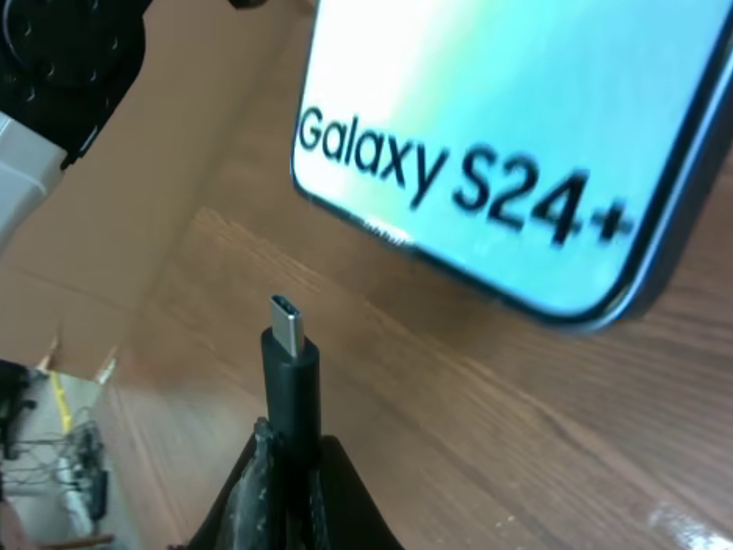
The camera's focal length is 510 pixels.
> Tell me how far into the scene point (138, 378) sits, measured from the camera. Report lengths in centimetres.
Approximately 79.9cm.
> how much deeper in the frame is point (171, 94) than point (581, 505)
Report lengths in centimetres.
Approximately 44.5cm.
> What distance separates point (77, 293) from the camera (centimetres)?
Approximately 82.1cm.
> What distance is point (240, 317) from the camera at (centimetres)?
Approximately 68.4cm.
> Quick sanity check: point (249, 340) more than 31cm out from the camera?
Yes.
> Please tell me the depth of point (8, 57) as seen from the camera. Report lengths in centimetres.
Approximately 16.0cm.
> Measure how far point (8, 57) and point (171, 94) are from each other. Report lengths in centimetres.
Approximately 71.0cm.
